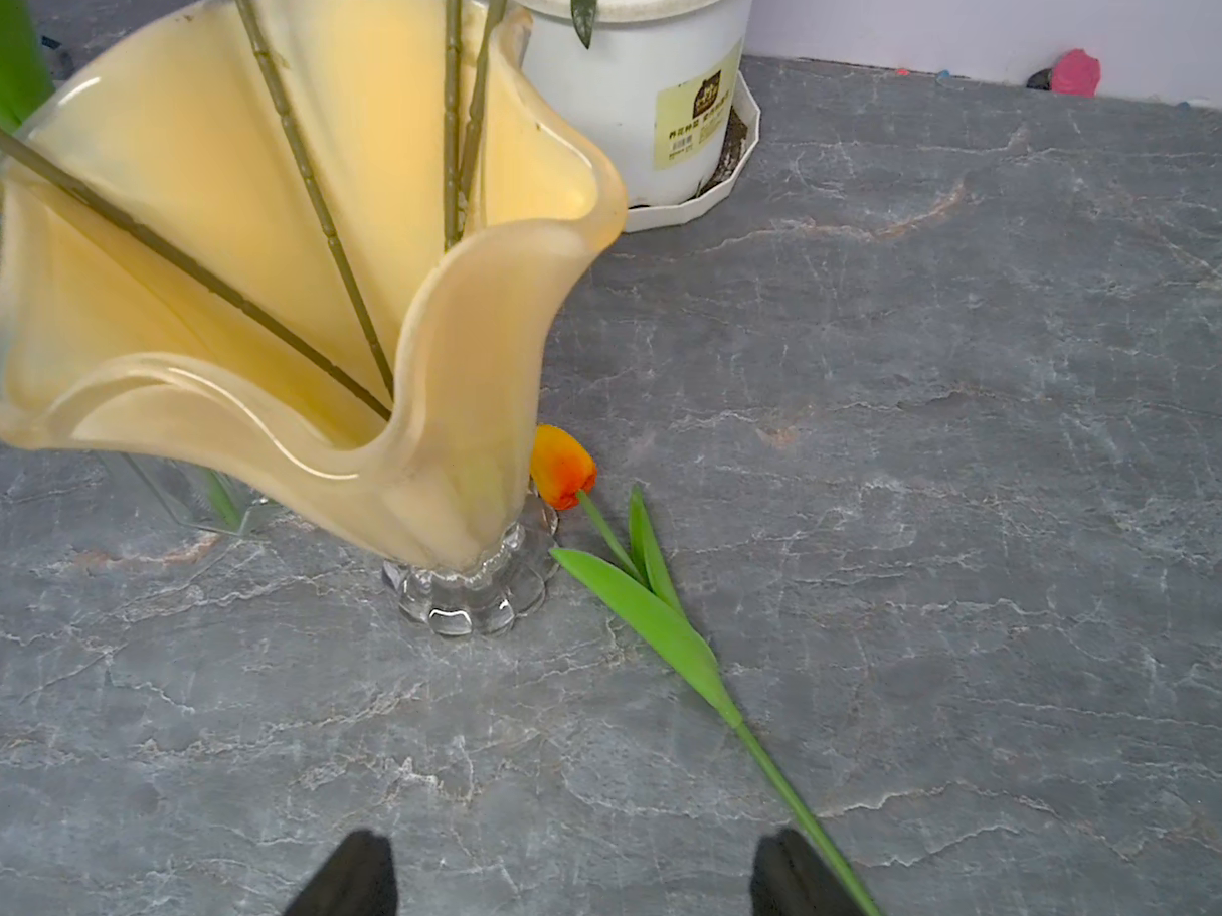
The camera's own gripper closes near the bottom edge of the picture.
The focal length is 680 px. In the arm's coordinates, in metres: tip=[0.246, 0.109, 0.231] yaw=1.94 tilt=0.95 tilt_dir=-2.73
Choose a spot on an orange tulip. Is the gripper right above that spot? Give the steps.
Orange tulip: at (562, 467)
Spot straight below the gripper: (593, 872)
Error right in the image ≈ -0.014 m
Error up in the image ≈ 0.169 m
Image right, in the arm's axes = (cos(yaw), sin(yaw)) = (cos(1.94), sin(1.94)) = (-0.361, 0.933)
Image up, in the arm's axes = (-sin(yaw), cos(yaw)) = (-0.933, -0.361)
Move = error right × image right + error up × image up = -0.014 × (-0.361, 0.933) + 0.169 × (-0.933, -0.361) = (-0.153, -0.074) m
New position = tip + move = (0.246, 0.109) + (-0.153, -0.074) = (0.093, 0.035) m
Length of the move = √((-0.153)² + (-0.074)²) = 0.170 m
Lined up (within 0.02 m)? 0.170 ≥ 0.02, so no
